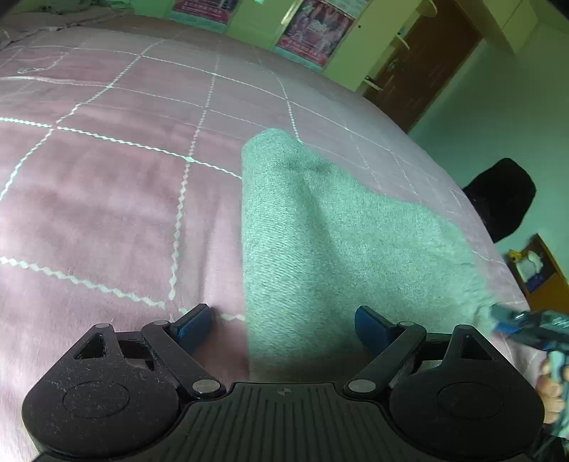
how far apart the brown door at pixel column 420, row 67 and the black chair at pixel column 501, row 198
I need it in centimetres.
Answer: They're about 154.2 cm apart.
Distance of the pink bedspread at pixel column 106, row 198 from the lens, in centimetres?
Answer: Somewhere near 16.7 cm.
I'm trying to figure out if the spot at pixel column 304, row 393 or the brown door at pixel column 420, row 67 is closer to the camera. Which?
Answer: The spot at pixel column 304, row 393, I think.
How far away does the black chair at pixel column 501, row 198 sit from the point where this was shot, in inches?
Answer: The depth is 63.5 in.
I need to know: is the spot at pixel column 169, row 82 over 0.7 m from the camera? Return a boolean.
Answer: false
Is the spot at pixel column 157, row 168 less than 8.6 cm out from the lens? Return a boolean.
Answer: false
